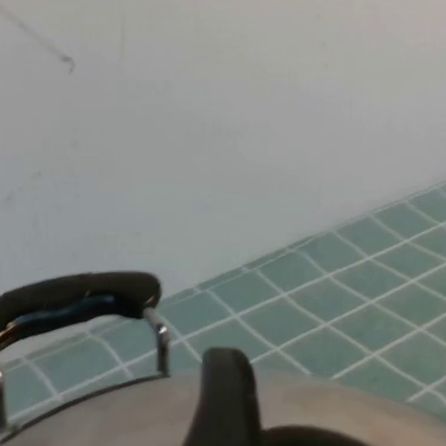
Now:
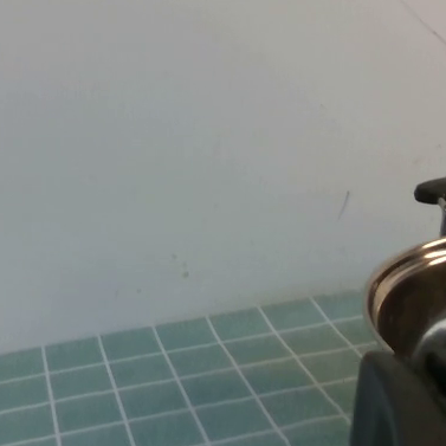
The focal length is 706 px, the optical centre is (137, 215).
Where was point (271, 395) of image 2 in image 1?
out of view
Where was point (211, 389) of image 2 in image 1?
out of view
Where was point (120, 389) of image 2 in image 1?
out of view
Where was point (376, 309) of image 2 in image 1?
out of view
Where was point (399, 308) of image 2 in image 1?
out of view
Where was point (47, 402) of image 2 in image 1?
out of view
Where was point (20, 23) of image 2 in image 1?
out of view
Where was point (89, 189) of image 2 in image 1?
out of view
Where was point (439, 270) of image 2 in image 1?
out of view
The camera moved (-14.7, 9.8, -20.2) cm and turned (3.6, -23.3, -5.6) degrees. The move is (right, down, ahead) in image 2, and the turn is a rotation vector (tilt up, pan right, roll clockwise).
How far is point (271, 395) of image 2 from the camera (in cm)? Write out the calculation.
In image 1: out of view, so can't triangulate
Estimated depth ~ 53.0 cm
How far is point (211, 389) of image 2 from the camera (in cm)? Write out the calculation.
In image 1: out of view, so can't triangulate
Estimated depth ~ 54.4 cm
